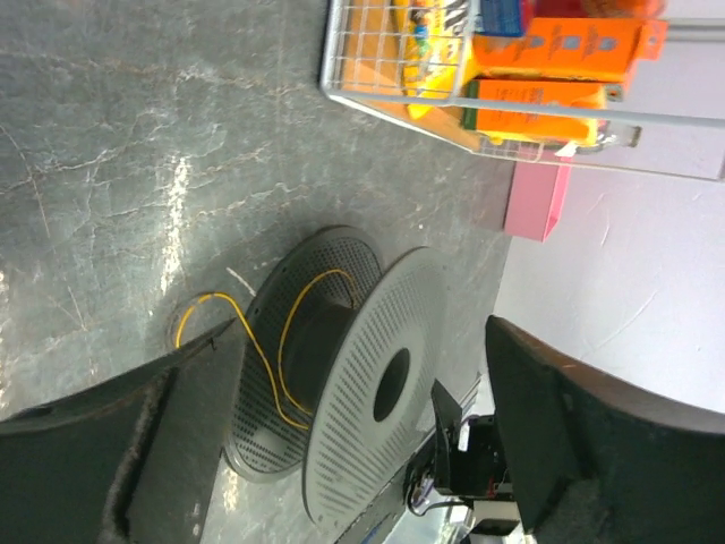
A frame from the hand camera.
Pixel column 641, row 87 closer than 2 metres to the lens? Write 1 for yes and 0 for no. 1
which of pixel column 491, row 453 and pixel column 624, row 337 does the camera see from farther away pixel column 624, row 337
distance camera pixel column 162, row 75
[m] 0.174
